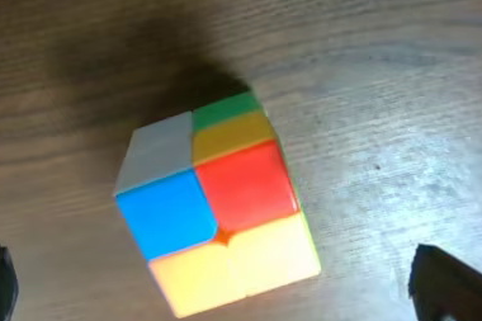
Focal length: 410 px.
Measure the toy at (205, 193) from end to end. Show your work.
Physical size ≈ 6.6 cm
Endpoints: (179, 116), (240, 297)
Size in pixels = √((240 - 179)² + (297 - 116)²) = 191 px
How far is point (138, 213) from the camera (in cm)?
12.1
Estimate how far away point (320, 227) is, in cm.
18.3
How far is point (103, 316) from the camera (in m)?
0.20
